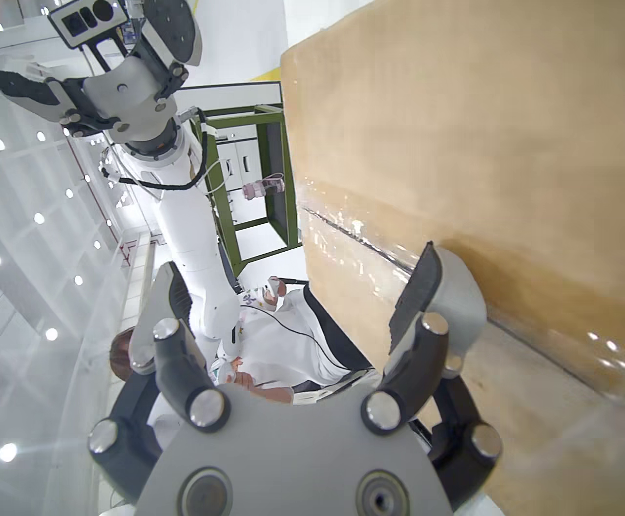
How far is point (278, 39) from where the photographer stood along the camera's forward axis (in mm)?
1620

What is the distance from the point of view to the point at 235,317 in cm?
49.7

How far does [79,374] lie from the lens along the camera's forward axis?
13.428 feet

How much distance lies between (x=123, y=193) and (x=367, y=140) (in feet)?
24.29

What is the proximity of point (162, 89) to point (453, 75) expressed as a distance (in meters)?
0.23

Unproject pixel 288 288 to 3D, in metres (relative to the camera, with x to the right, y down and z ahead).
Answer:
(-0.080, 0.195, 1.100)

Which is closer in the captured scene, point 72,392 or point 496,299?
point 496,299

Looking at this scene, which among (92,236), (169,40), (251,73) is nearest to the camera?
(169,40)

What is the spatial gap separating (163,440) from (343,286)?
47.6cm

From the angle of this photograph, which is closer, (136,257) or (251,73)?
(251,73)

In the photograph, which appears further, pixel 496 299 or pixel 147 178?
pixel 147 178

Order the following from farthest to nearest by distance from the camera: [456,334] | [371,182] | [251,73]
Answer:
[251,73], [371,182], [456,334]

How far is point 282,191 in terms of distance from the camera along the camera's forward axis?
111.6cm

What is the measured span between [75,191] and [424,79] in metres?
7.50

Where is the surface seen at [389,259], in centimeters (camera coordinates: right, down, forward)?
(4.9, 0.8, 13.3)

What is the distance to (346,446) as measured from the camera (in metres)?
0.05

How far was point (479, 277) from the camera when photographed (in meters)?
0.09

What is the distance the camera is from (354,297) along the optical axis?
0.19m

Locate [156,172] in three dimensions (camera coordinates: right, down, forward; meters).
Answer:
(-0.191, -0.095, 0.294)

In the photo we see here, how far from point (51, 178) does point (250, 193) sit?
20.804ft

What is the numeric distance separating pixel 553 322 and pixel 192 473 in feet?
0.35

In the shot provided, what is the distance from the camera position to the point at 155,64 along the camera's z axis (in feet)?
0.59

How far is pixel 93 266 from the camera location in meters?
5.21
